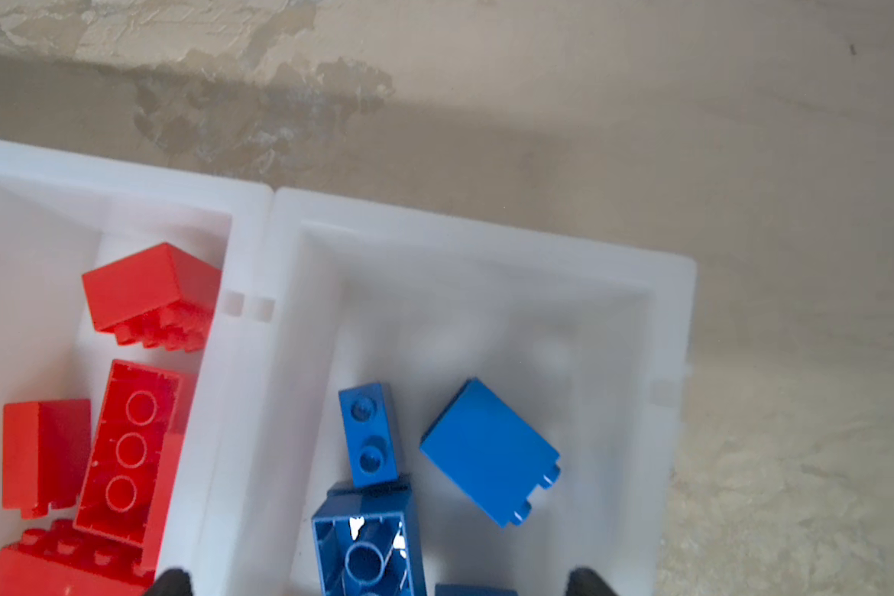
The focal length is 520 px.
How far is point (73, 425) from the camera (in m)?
0.22
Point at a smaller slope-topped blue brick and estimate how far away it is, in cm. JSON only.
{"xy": [481, 441], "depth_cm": 18.2}
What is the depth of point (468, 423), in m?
0.18
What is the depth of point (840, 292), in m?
0.21
